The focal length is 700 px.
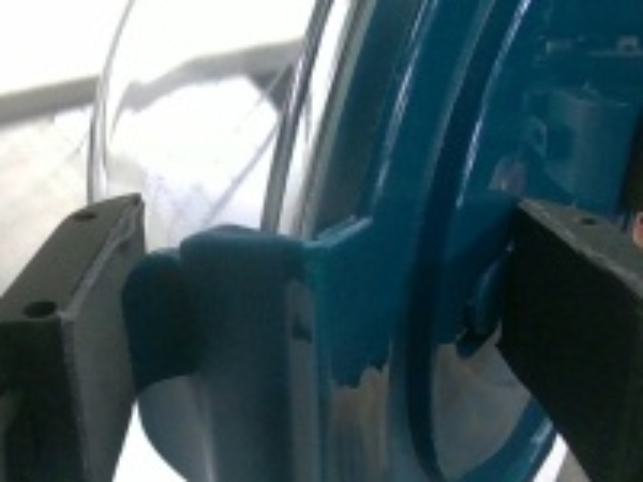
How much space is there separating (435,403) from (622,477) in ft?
0.101

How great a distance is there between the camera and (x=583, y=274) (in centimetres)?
9.6

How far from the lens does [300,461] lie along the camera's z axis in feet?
0.297

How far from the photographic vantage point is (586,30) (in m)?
0.132

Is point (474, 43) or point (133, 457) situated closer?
point (474, 43)

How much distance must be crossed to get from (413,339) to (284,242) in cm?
2.8

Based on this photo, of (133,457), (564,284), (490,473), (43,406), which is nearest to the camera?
(43,406)

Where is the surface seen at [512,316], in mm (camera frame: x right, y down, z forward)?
(32, 13, 120)

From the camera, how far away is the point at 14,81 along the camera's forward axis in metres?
0.441

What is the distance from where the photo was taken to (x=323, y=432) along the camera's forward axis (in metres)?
0.089

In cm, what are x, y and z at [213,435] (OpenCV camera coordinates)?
(-1.5, 2.8, 9.7)

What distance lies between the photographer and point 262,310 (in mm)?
87

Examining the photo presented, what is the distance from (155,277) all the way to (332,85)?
36mm

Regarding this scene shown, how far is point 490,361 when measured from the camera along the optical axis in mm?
131

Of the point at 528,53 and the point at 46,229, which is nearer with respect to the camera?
the point at 528,53

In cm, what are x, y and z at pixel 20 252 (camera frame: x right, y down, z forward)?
(-16.0, 0.6, 36.3)

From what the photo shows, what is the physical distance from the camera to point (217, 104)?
0.117 m

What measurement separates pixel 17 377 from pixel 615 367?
0.071 metres

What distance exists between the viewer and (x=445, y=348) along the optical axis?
0.108 m

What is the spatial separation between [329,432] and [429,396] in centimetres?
2.3

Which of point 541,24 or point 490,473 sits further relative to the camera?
point 490,473

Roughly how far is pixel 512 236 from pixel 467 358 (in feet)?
0.073

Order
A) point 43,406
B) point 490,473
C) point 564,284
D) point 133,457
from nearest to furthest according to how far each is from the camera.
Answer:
point 43,406 < point 564,284 < point 490,473 < point 133,457
